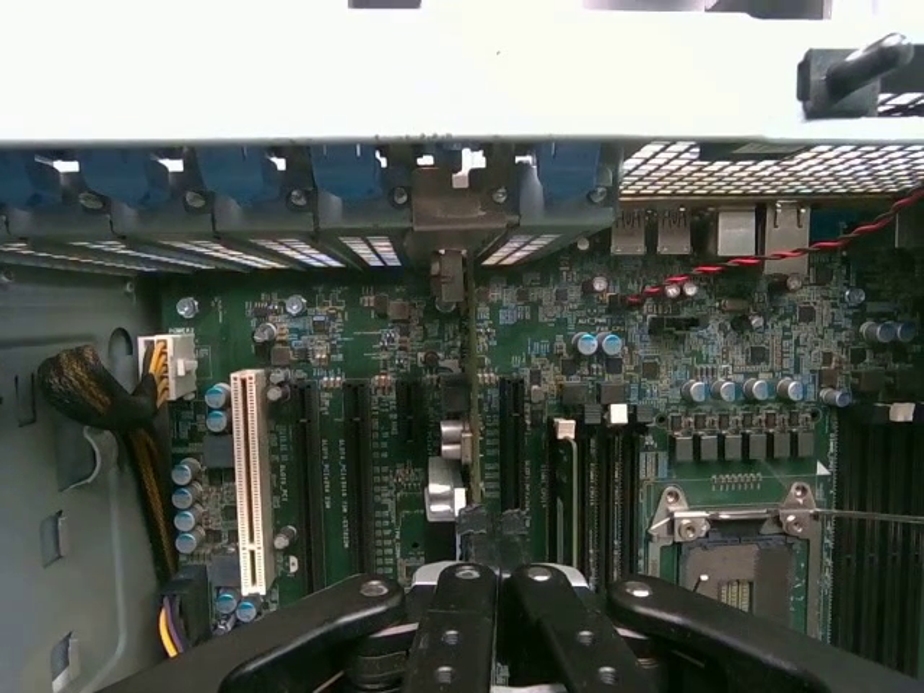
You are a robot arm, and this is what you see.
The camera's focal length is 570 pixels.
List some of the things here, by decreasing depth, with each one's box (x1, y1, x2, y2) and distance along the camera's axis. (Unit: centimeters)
1. green motherboard: [162, 232, 918, 638], 23.4 cm
2. black memory slot: [615, 433, 640, 576], 23.2 cm
3. black memory slot: [598, 426, 621, 592], 22.8 cm
4. black memory slot: [576, 426, 596, 583], 22.6 cm
5. black memory slot: [544, 417, 565, 563], 22.6 cm
6. black memory slot: [342, 380, 375, 573], 22.4 cm
7. blue capacitor: [598, 332, 622, 357], 22.4 cm
8. black memory slot: [295, 381, 326, 593], 22.3 cm
9. black memory slot: [500, 377, 526, 511], 22.3 cm
10. blue capacitor: [205, 410, 230, 433], 21.7 cm
11. white expansion slot: [231, 370, 276, 595], 21.3 cm
12. white power connector: [137, 334, 198, 401], 20.3 cm
13. black cable bundle: [38, 344, 178, 583], 15.4 cm
14. blue plastic clip: [536, 141, 601, 202], 10.6 cm
15. blue plastic clip: [310, 144, 383, 202], 10.4 cm
16. blue plastic clip: [195, 147, 282, 206], 10.2 cm
17. blue plastic clip: [78, 149, 169, 209], 10.2 cm

